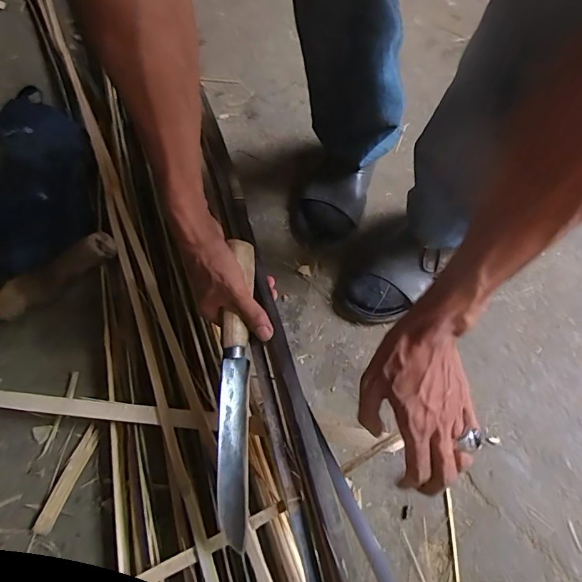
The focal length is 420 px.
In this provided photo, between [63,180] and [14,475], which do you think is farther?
[63,180]

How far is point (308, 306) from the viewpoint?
61.9 centimetres

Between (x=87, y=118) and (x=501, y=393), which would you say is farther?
(x=87, y=118)

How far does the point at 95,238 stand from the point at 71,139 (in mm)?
296

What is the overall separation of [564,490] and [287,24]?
1045mm

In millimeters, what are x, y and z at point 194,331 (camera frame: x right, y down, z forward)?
(-128, 54, 554)

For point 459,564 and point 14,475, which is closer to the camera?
point 459,564

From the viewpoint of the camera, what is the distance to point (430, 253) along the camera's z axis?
589mm

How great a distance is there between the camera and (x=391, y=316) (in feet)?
1.94

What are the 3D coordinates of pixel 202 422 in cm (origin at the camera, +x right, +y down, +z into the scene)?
(-10.2, 15.2, 48.4)

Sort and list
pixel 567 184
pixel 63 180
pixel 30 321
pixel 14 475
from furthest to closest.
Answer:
pixel 63 180, pixel 30 321, pixel 14 475, pixel 567 184

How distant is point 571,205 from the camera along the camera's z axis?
251 mm

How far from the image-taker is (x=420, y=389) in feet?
1.13

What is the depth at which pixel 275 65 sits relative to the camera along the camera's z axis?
0.92 meters

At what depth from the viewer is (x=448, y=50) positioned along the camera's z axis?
0.97m

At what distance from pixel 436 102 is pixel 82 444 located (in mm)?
981

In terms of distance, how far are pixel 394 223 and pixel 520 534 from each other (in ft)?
1.36

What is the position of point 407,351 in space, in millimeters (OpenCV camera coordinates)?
(97, 51, 348)

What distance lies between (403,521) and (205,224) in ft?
1.30

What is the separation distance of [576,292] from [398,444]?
15.22 inches

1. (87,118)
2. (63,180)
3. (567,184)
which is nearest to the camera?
(567,184)

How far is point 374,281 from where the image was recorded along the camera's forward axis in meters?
0.59

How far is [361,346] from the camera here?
58.9cm
